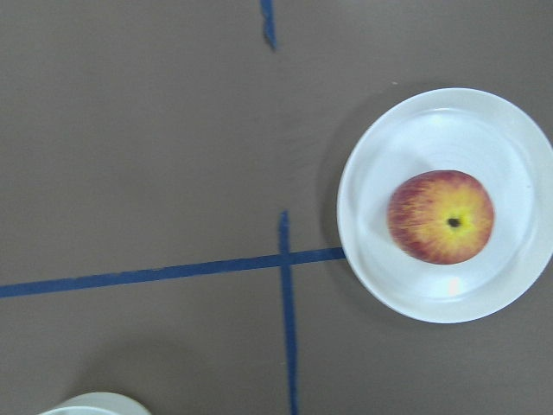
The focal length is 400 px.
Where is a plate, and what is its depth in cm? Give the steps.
Pixel: (471, 131)
Edges: (444, 89), (444, 322)
Size in the image = 322 − 89 = 233 px
Actual size ≈ 19.3 cm
Depth = focal length × actual size ÷ size in the image = 400 × 19.3 ÷ 233 = 33.1 cm
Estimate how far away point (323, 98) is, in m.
0.339
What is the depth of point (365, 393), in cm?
34.0
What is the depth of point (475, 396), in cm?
34.3
